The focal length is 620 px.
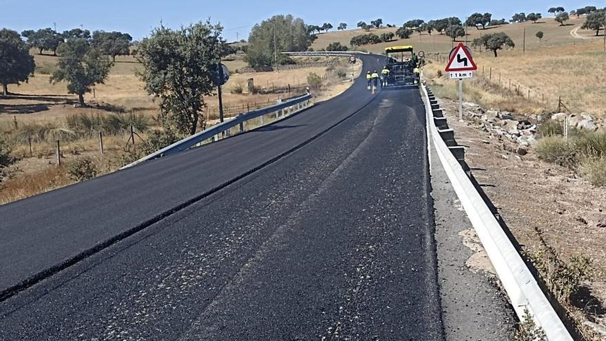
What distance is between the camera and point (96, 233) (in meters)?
7.65

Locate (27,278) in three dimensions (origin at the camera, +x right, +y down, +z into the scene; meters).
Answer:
(-2.63, 1.03, 5.95)

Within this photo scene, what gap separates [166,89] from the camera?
26.0 metres

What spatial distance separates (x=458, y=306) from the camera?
193 inches

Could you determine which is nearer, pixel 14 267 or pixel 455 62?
pixel 14 267

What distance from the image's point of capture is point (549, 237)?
7.46m

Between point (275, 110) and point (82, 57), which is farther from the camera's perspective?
point (82, 57)

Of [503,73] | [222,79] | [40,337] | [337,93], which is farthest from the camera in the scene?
[503,73]

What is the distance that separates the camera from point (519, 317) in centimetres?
441

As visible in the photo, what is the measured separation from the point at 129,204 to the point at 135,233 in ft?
6.79

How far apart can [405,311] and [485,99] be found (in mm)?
37849

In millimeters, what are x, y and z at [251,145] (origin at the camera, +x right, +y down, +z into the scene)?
(-1412, -683, 17172)

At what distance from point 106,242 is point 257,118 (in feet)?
80.7

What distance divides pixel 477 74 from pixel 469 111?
34091 millimetres

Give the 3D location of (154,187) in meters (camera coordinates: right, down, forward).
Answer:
(-2.58, 0.30, 10.85)

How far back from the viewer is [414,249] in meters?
6.39

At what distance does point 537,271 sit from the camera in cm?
532

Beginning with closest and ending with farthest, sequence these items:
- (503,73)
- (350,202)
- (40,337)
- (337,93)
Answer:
1. (40,337)
2. (350,202)
3. (337,93)
4. (503,73)

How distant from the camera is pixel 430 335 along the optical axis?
14.3 ft

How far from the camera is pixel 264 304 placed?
5059 millimetres

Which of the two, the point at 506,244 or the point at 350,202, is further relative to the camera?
the point at 350,202

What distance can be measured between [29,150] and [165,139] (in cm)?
1580

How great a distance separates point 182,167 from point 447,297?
919cm
